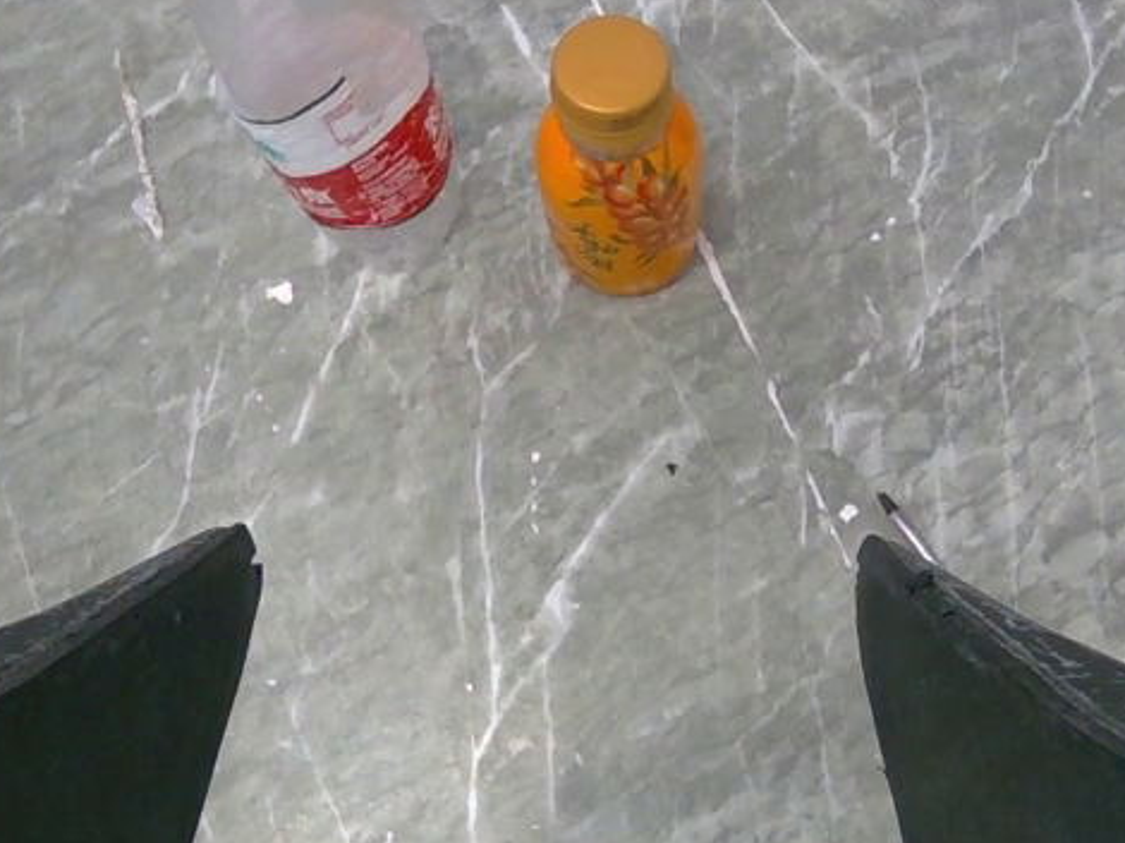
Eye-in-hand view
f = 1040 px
the orange bottle near (616, 140) camera depth: 34.7 cm
estimated width of the orange bottle near (616, 140): 5.9 cm
